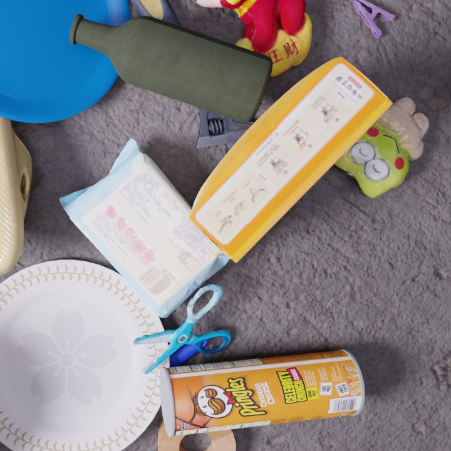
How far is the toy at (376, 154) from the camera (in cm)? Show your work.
Edge pixels: (424, 114), (357, 183)
True size across the line of sight ≈ 10.7 cm
Apparent size = √((424 - 357)² + (183 - 114)²) = 96 px
Focal length ≈ 570 px
Depth = focal length · true size / apparent size = 570 · 10.7 / 96 = 63.5 cm
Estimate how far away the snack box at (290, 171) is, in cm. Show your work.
Edge pixels: (363, 74), (205, 234)
True size across the line of sight ≈ 22.5 cm
Apparent size = √((363 - 205)² + (234 - 74)²) = 225 px
Depth = focal length · true size / apparent size = 570 · 22.5 / 225 = 57.0 cm
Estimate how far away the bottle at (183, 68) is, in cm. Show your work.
Edge pixels: (71, 27), (264, 93)
True size across the line of sight ≈ 21.2 cm
Apparent size = √((264 - 71)² + (93 - 27)²) = 204 px
Depth = focal length · true size / apparent size = 570 · 21.2 / 204 = 59.2 cm
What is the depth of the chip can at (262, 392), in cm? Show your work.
Edge pixels: (161, 403), (362, 378)
True size across the line of sight ≈ 22.9 cm
Apparent size = √((362 - 161)² + (403 - 378)²) = 203 px
Depth = focal length · true size / apparent size = 570 · 22.9 / 203 = 64.3 cm
